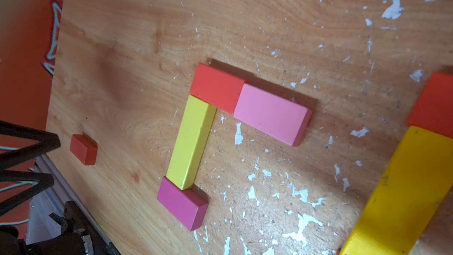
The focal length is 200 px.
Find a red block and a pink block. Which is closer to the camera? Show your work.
Red block: at (216, 87), depth ≈ 18.8 cm
Pink block: at (280, 117), depth ≈ 15.7 cm
Depths: 15.7 < 18.8
Closer to the camera: pink block
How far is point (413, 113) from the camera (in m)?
0.116
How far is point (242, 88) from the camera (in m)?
0.174
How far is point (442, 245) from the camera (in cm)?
12.2
